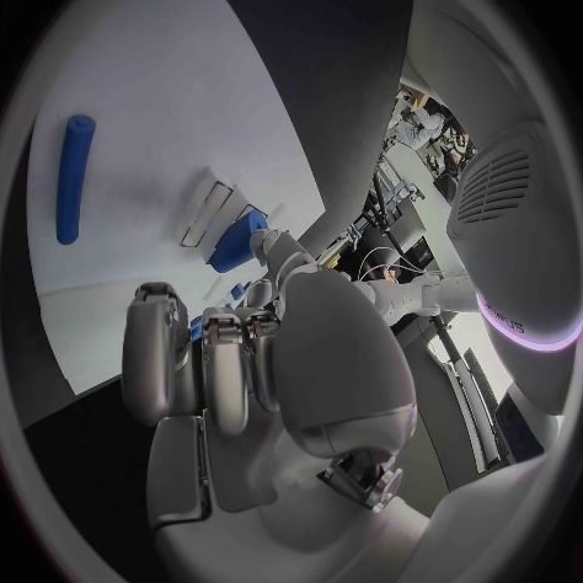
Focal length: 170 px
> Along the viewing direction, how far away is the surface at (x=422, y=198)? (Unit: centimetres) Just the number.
209.8
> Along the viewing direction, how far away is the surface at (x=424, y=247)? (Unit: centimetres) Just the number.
236.2
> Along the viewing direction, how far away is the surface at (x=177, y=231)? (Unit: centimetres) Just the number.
11.5
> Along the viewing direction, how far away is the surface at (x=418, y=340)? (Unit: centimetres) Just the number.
197.0
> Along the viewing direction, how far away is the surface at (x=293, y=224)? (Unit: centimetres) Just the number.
27.0
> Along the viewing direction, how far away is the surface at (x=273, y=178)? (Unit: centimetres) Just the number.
15.3
